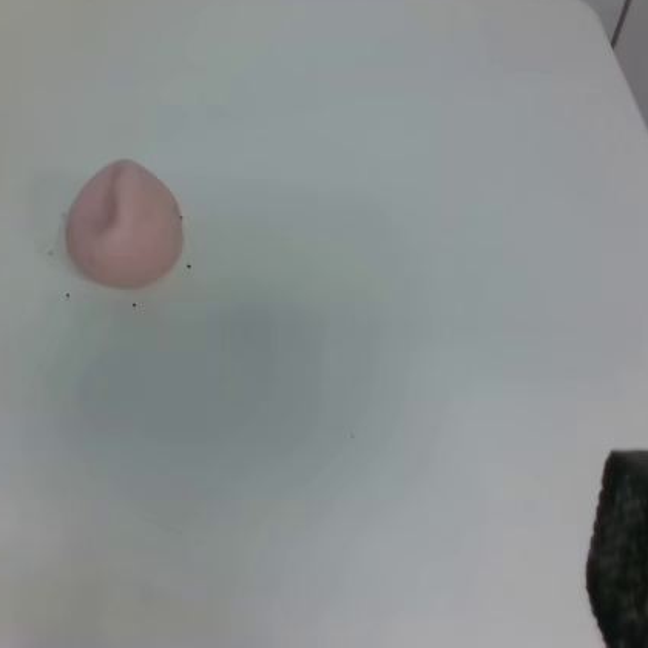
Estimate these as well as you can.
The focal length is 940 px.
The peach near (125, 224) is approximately 0.06 metres in width.
